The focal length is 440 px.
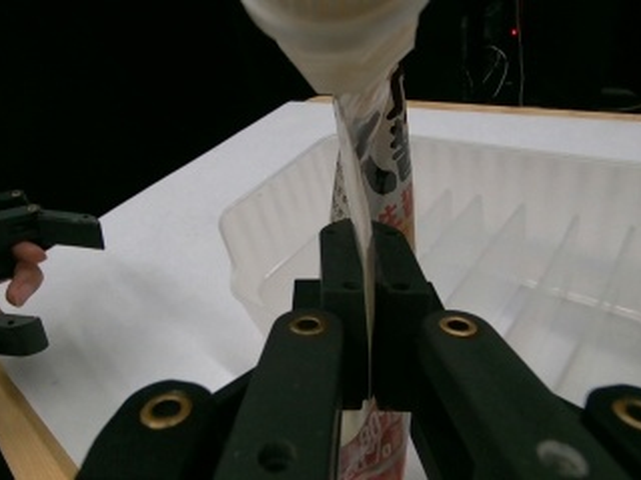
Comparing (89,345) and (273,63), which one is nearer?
(89,345)

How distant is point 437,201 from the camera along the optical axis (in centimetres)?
27.1

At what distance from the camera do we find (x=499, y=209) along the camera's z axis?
259 millimetres

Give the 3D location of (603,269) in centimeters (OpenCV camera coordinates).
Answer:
(15.4, 1.6, 23.6)

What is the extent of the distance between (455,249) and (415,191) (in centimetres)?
5.7

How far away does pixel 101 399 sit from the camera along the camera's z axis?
286mm

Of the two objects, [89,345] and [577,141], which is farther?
[577,141]

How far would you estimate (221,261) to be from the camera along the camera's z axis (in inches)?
14.92

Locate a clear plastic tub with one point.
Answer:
(545, 261)

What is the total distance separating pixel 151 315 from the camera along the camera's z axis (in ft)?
1.125

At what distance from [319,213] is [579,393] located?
188mm

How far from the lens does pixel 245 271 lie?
0.903 ft

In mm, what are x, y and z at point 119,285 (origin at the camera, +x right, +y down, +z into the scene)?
(-179, 40, 386)

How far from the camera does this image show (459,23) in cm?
144.9

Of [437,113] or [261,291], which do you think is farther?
[437,113]

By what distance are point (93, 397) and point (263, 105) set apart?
4.302ft

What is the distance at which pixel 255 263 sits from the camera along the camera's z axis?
280 millimetres

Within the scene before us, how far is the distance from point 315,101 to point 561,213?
1.620ft
